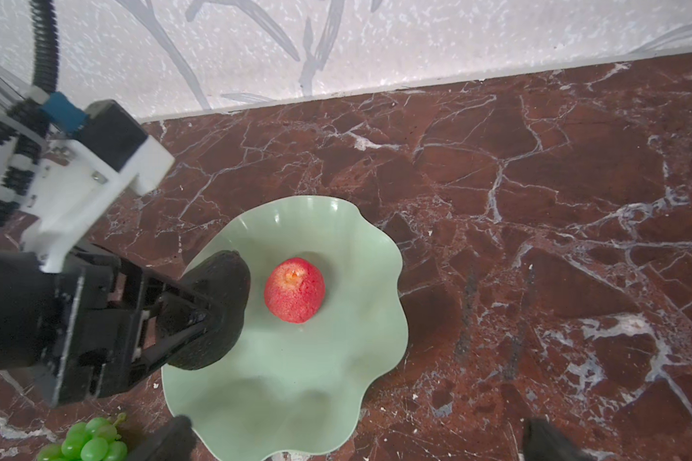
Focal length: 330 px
the apple span across (cm): 5.6
